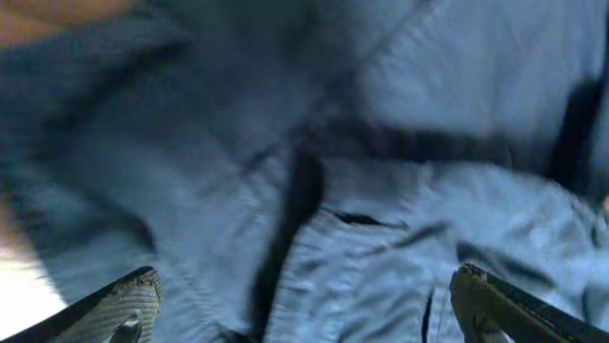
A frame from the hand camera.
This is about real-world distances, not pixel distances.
Measured point to point, the point at (448, 211) and the point at (440, 188) are 1.8cm apart.
Between the point at (342, 100) and the point at (403, 252), the one closer to the camera is the point at (342, 100).
Comparing the point at (515, 292) and the point at (440, 188), the smaller distance from the camera belongs to the point at (515, 292).
Looking through the camera, the point at (449, 252) is about 18.1cm away.
The estimated depth of the point at (448, 211) from the camera is 17.1cm.
The image puts the point at (526, 185) at a depth of 17.8cm.
